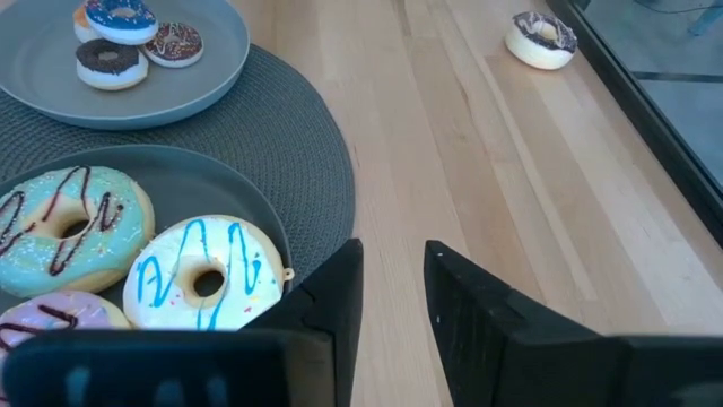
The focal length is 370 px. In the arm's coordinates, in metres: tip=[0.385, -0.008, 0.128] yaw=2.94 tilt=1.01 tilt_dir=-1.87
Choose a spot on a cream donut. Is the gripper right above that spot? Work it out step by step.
Cream donut: pixel (203, 271)
Spot straight below the gripper: (346, 369)
Error right in the image ≈ -0.087 m
Error up in the image ≈ 0.045 m
Image right, in the arm's axes = (cos(yaw), sin(yaw)) = (cos(2.94), sin(2.94)) = (-0.980, 0.200)
Image up, in the arm's axes = (-sin(yaw), cos(yaw)) = (-0.200, -0.980)
Move = error right · image right + error up · image up = -0.087 · (-0.980, 0.200) + 0.045 · (-0.200, -0.980) = (0.076, -0.061) m
Target = tip + move = (0.385, -0.008) + (0.076, -0.061) = (0.461, -0.069) m
Distance to move = √(0.076² + (-0.061)²) = 0.097 m
Lined up (within 0.02 m)? 0.097 ≥ 0.02, so no
